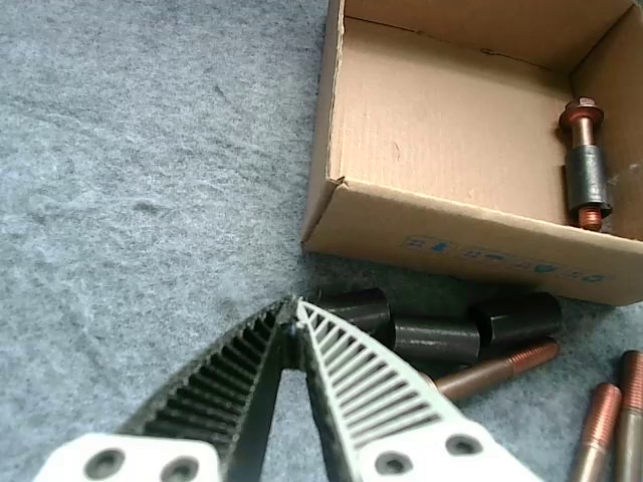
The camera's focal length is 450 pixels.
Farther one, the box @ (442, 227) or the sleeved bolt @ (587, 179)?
The sleeved bolt is the more distant one.
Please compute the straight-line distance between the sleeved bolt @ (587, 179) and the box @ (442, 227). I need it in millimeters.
105 mm or so.
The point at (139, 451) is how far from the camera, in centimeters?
7.3 cm.
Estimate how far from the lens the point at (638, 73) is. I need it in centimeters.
21.4 cm or so.
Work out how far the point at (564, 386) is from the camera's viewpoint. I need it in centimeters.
Depth: 18.2 cm.
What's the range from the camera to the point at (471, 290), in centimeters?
I'd estimate 19.2 cm.
